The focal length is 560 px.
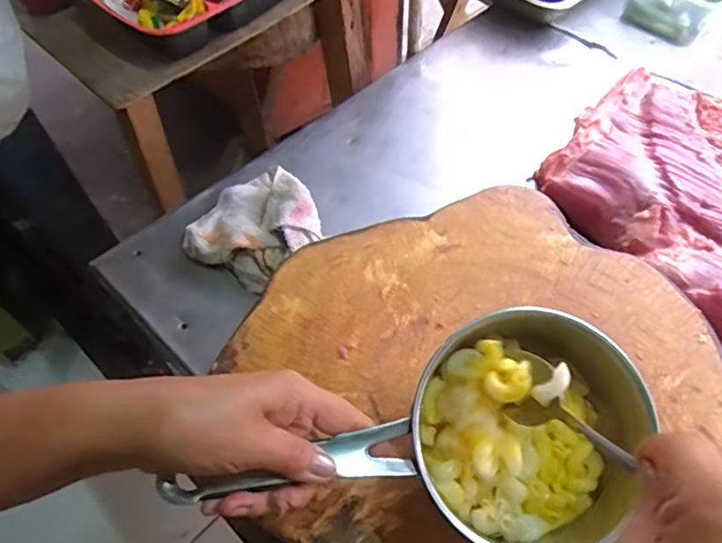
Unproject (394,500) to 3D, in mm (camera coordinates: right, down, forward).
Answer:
(24, 164, 398)

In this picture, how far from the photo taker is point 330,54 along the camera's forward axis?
2.766 feet

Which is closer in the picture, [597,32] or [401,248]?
[401,248]

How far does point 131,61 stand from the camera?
628mm

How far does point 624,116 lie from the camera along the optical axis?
2.269ft

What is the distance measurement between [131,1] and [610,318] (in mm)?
588

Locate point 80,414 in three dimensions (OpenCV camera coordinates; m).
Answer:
(-0.137, 0.070, 0.281)

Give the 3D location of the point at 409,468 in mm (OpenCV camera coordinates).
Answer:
(29, 119, 335)

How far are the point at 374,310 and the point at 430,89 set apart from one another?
0.436 m

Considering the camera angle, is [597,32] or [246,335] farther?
[597,32]

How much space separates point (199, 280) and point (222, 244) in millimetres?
50

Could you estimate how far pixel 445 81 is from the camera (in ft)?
2.669

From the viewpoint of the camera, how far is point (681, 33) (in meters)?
0.852

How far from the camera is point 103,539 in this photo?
1.032 metres

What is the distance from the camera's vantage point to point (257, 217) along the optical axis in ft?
2.024

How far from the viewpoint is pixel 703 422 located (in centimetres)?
42.3

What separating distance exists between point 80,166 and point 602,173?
1568 millimetres

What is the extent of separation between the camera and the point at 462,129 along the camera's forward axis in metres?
0.756

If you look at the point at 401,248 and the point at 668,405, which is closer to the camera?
the point at 668,405

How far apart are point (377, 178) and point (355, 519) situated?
43.1 centimetres

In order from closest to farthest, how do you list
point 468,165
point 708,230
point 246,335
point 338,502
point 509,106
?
point 338,502
point 246,335
point 708,230
point 468,165
point 509,106

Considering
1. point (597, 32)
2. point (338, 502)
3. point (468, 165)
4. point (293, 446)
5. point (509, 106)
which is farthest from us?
point (597, 32)
